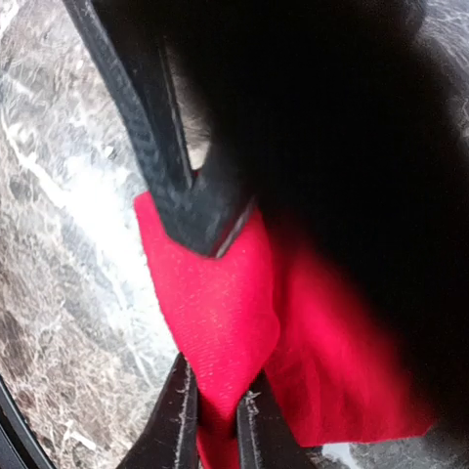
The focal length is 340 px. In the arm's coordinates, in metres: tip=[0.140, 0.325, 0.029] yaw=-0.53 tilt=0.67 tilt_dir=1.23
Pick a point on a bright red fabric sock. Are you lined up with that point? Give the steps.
Bright red fabric sock: pixel (268, 307)
Spot straight below the gripper: (216, 354)
Offset right in the picture: about 0.012 m
Offset up in the picture: about 0.013 m
Picture right, in the arm's axes = (cos(yaw), sin(yaw)) = (cos(-0.53), sin(-0.53)) = (0.863, -0.506)
Picture up, in the arm's axes = (-sin(yaw), cos(yaw)) = (0.506, 0.863)
Move = offset right * picture right + offset up * picture up = 0.012 * (0.863, -0.506) + 0.013 * (0.506, 0.863) = (0.017, 0.005) m
Target = tip + move = (0.140, 0.325) + (0.017, 0.005) = (0.157, 0.330) m
Length of the move = sqrt(0.017^2 + 0.005^2) = 0.018 m
Lined up (within 0.02 m)? 0.018 < 0.02, so yes
